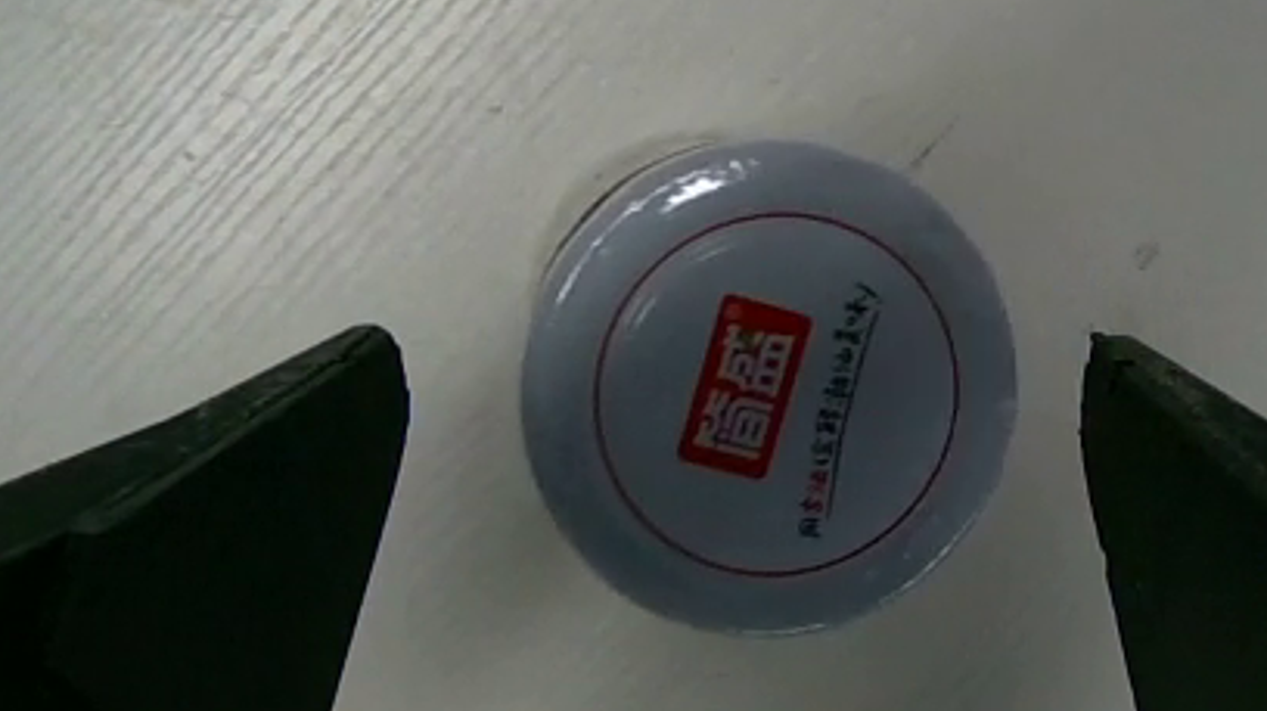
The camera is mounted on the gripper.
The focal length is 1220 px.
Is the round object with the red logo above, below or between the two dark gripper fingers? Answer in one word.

Between

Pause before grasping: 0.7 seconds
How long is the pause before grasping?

0.7 seconds

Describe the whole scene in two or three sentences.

A round container with a pale grey top is seen from above on a whitish, wood-grained surface. The top has a thin red ring, a red logo with white Chinese characters and a line of smaller writing. Two dark gripper fingers reach in from the left and right edges.

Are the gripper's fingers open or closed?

Open

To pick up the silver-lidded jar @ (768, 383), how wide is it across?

The span of the silver-lidded jar @ (768, 383) from edge to edge is 6.0 centimetres.

